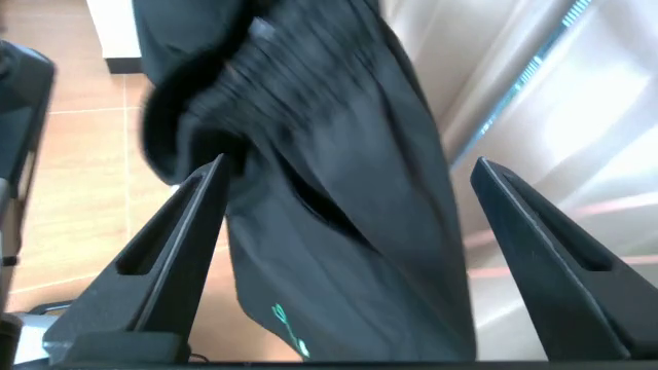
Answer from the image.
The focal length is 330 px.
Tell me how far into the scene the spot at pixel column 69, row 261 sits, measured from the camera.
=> Around 1.095 m
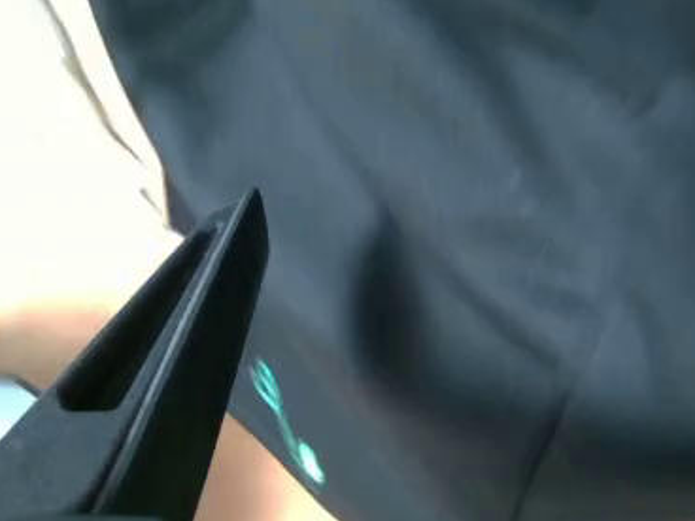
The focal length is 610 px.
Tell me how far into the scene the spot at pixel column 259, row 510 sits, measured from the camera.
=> Around 1.052 m
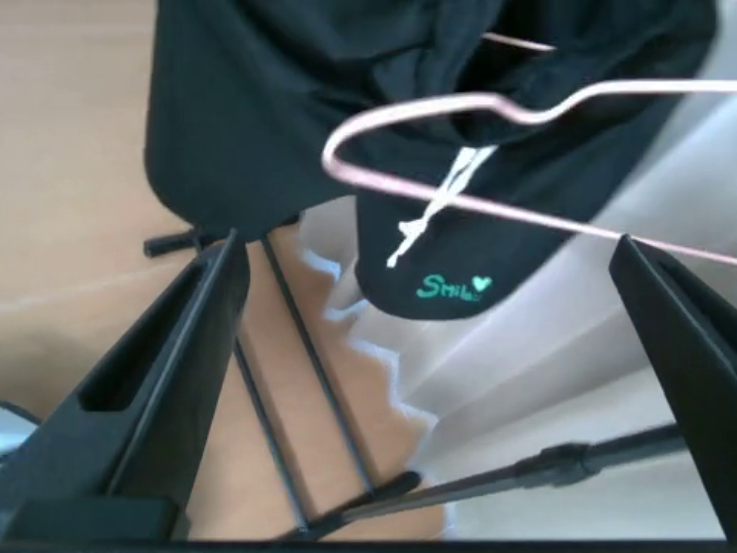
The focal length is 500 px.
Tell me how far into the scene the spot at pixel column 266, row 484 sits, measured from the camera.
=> Around 1.068 m
